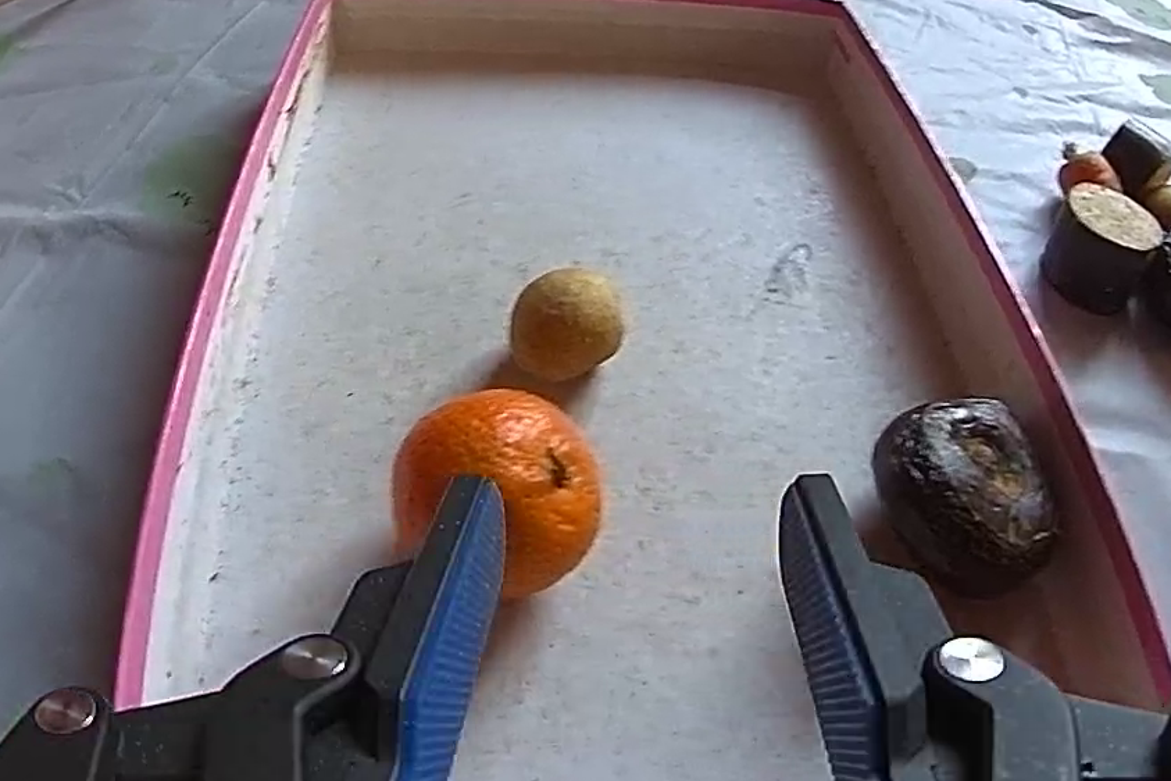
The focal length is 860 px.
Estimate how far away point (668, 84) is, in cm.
29.3
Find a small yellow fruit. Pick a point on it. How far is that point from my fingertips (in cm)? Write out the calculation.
Where the fingertips would meet: at (637, 491), depth: about 13.1 cm
Small yellow fruit: at (570, 324), depth: about 18.5 cm
Forward = object depth - fingertip depth = 18.5 - 13.1 = 5.4 cm
Right of the fingertips: about -1.5 cm
Down from the fingertips: about -2.3 cm
Distance = sqrt(forward^2 + right^2 + down^2) = sqrt(5.4^2 + (-1.5)^2 + (-2.3)^2) = 6.1 cm
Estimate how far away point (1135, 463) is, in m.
0.202
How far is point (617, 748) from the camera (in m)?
0.141
